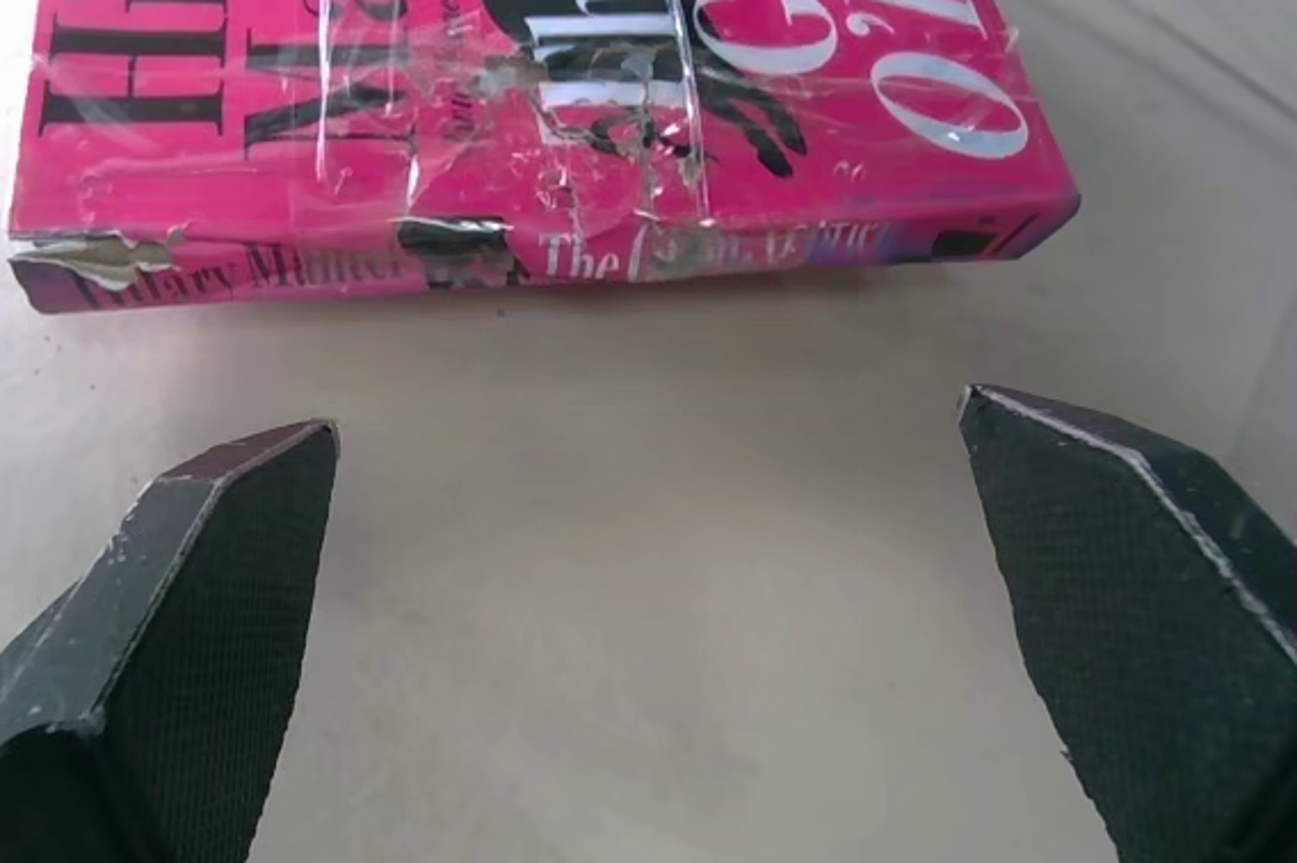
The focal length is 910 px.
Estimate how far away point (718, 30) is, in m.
0.172
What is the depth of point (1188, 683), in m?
0.066
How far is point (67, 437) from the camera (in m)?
0.170
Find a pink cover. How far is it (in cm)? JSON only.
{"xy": [334, 69], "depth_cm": 15.7}
